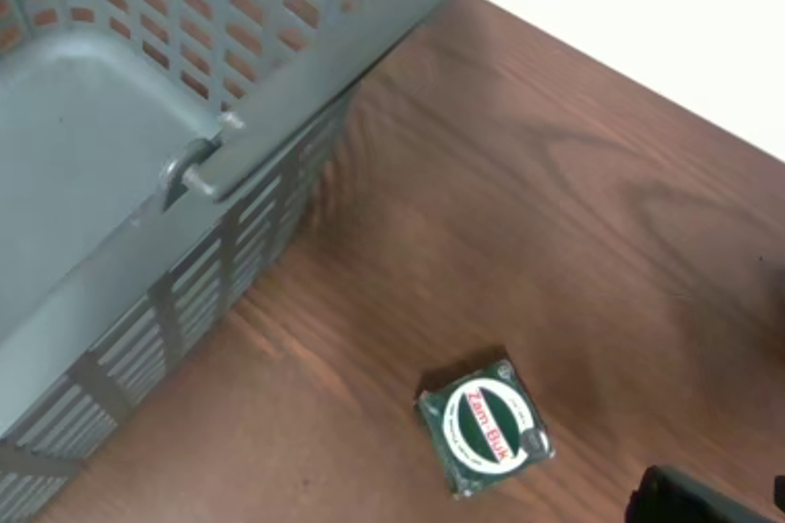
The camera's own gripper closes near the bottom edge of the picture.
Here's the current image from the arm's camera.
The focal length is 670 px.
With the gripper as reference, the green packet sits to the right.
Counting only the direction the gripper points, the green packet is ahead of the jaw tips by 25.2 cm.
